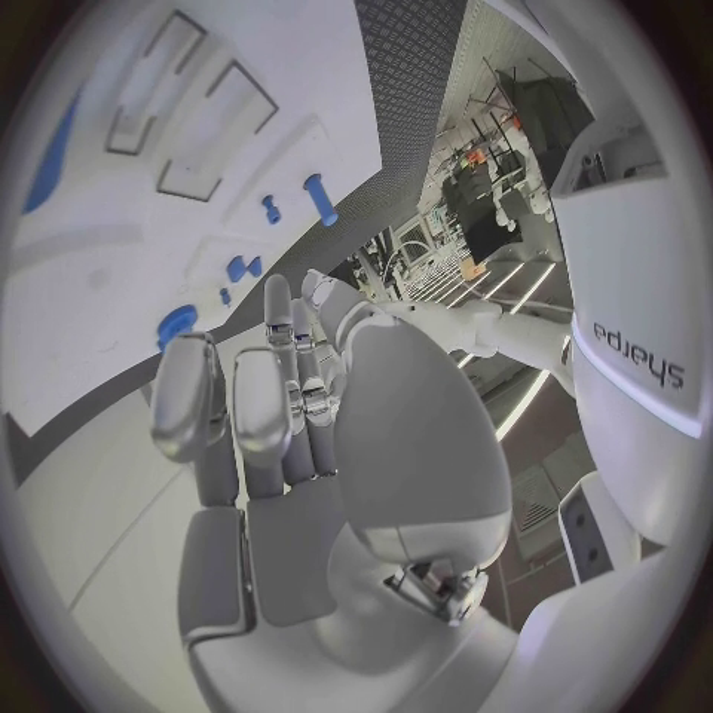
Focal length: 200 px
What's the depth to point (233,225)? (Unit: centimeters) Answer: approximately 15.9 centimeters
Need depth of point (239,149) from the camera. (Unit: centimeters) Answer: approximately 8.4 centimeters
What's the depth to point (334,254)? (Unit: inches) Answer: approximately 19.9 inches
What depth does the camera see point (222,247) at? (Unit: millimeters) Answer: approximately 174 millimeters
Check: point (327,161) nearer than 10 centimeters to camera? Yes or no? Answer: no
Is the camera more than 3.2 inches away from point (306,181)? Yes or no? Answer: yes
